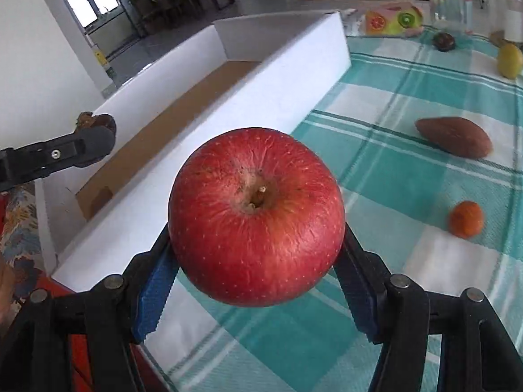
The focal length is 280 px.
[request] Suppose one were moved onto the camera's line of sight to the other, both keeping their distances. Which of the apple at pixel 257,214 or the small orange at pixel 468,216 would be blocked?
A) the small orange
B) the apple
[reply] A)
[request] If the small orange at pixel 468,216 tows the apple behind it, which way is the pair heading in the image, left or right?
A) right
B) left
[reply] A)
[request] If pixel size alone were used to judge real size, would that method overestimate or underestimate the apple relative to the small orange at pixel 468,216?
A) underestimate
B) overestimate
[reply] B)
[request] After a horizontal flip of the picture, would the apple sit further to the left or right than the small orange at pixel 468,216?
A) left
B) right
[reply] B)
